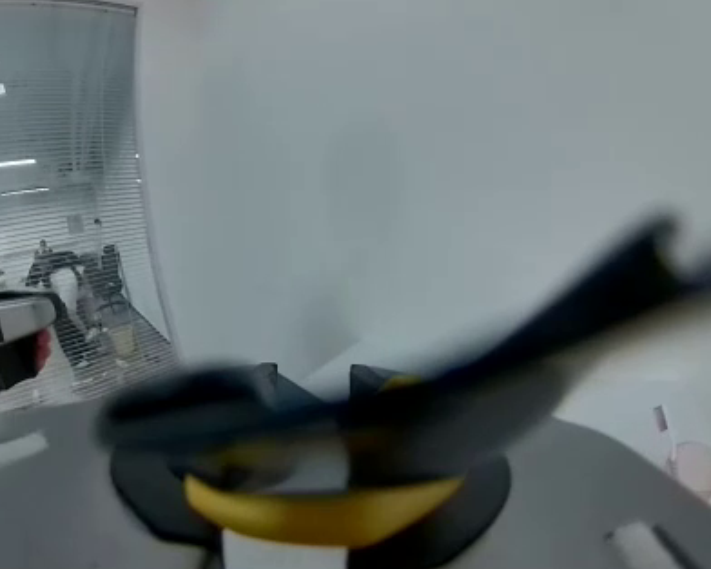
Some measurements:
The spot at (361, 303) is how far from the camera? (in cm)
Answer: About 71.9 cm
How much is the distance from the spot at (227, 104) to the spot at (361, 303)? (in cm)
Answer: About 80.9 cm
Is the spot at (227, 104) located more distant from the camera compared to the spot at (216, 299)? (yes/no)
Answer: No
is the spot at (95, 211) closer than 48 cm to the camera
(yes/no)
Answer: No
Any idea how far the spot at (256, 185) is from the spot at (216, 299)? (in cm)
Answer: About 59.7 cm
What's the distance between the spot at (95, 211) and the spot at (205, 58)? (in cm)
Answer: About 74.3 cm
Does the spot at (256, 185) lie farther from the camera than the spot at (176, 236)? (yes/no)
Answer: No
